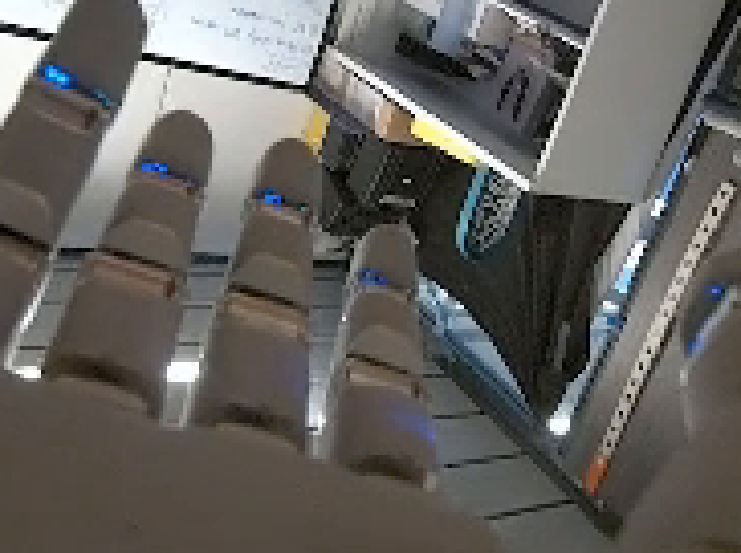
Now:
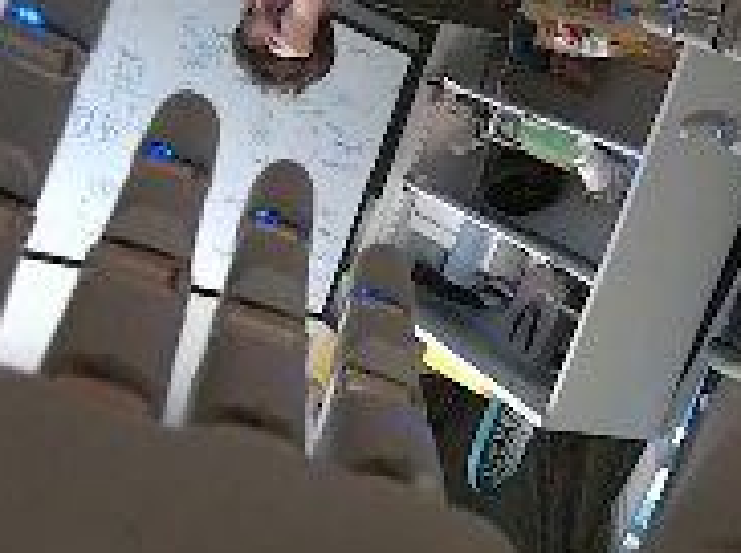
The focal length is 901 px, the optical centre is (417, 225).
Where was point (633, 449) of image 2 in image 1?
[616, 212]
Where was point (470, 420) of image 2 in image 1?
[457, 188]
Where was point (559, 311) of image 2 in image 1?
[548, 77]
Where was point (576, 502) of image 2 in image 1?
[560, 263]
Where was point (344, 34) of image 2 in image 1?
out of view
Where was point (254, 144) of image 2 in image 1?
out of view
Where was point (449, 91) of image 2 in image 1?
out of view
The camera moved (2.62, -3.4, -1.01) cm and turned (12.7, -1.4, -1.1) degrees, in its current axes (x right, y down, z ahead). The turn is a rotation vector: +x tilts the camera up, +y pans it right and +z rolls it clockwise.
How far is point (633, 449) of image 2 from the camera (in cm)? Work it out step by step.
Same point in image 1: (616, 212)
Lens distortion: small, but non-square pixels can throw off triangulation
Estimated depth ~ 253.7 cm
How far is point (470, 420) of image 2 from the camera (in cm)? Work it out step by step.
Same point in image 1: (457, 188)
Lens distortion: small, but non-square pixels can throw off triangulation
Estimated depth ~ 266.7 cm
